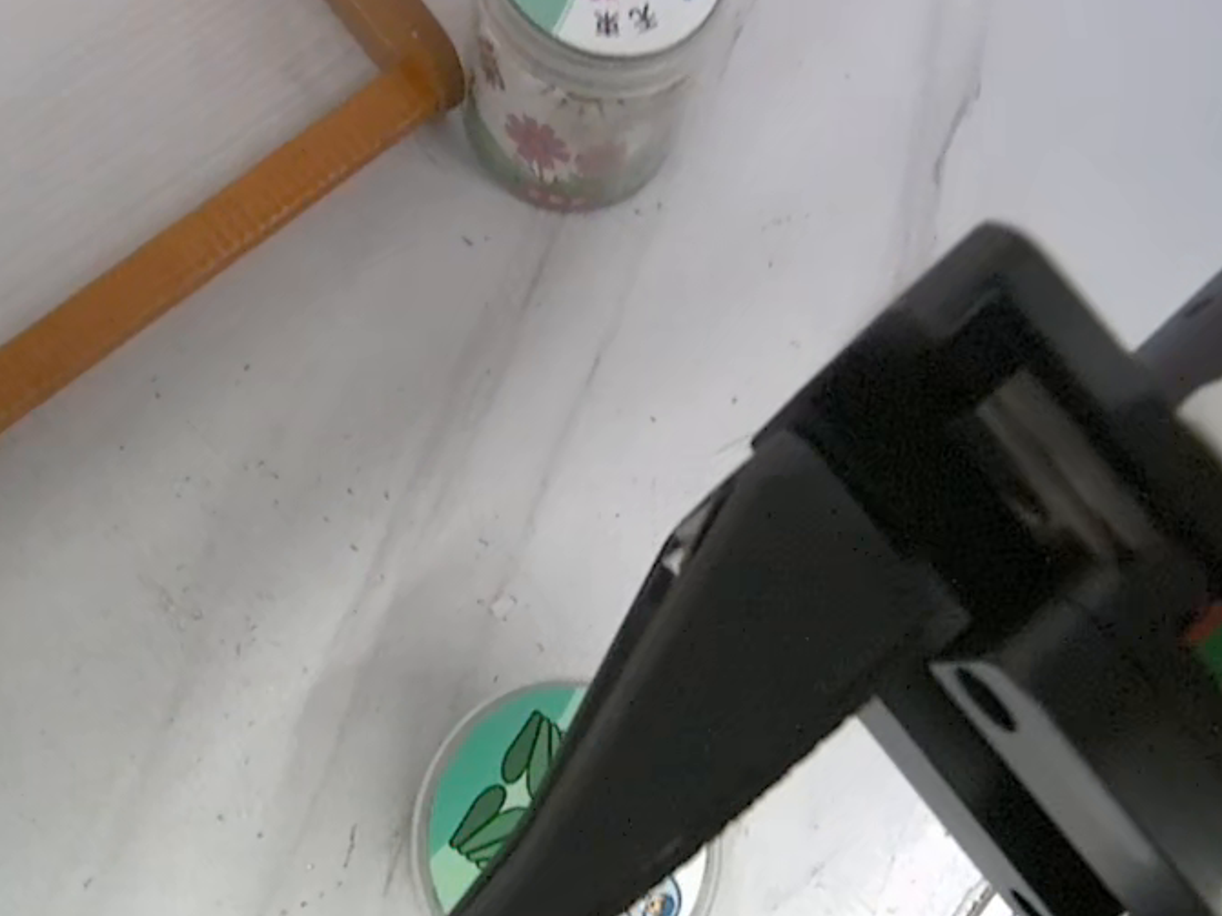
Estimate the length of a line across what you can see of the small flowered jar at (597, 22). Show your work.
True size ≈ 7.3 cm
Edge pixels: (478, 11), (715, 33)
Size in pixels = √((715 − 478)² + (33 − 11)²) = 238 px
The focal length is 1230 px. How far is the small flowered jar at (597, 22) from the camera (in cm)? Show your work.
Depth = focal length × true size / size in pixels = 1230 × 7.3 / 238 = 37.7 cm
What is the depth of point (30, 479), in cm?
40.3
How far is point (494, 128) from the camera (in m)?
0.420
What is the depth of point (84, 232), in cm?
42.2
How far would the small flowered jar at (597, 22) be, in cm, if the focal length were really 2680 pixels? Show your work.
Depth = focal length × true size / size in pixels = 2680 × 7.3 / 238 = 82.2 cm
